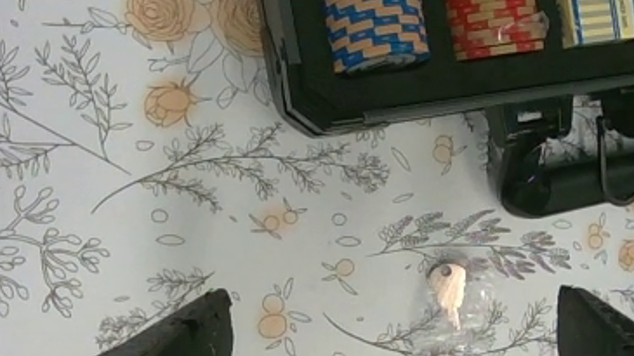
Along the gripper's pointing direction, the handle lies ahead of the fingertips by 14 cm.
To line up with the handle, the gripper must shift right.
